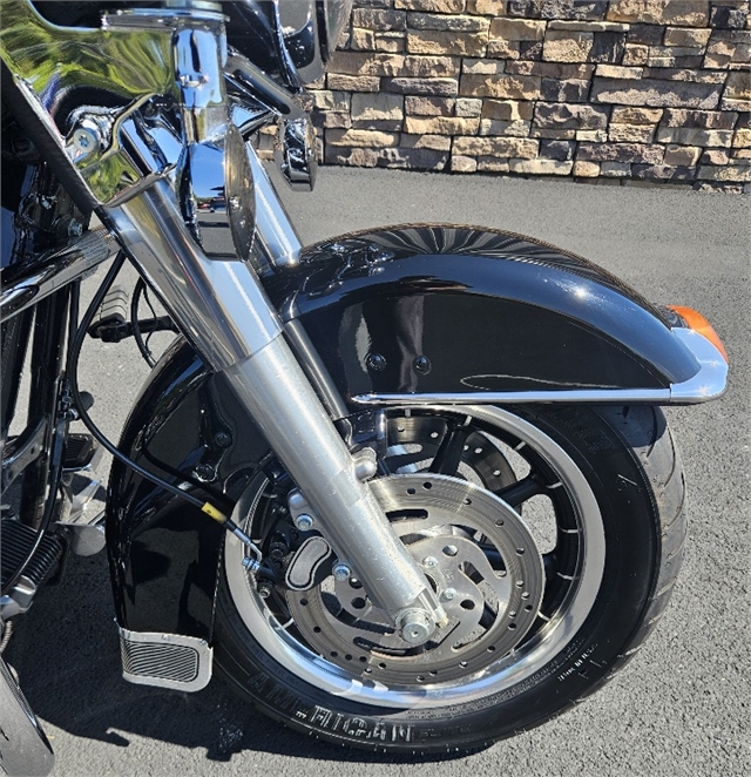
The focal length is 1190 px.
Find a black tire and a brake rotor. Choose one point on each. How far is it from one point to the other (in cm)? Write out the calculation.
Black tire: at (570, 662), depth ≈ 144.8 cm
Brake rotor: at (458, 574), depth ≈ 139.1 cm
Offset in the image plane ≈ 18.2 cm
Depth offset = 144.8 - 139.1 = 5.7 cm
Total distance = √(offset in the image plane² + depth offset²) = √(18.2² + 5.7²) = 19.1 cm
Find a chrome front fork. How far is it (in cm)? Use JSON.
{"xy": [276, 394], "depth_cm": 116.6}
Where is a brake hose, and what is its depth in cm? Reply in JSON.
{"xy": [106, 441], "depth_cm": 134.6}
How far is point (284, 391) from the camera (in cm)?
116.7
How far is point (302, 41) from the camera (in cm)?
115.3
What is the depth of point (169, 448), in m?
1.332
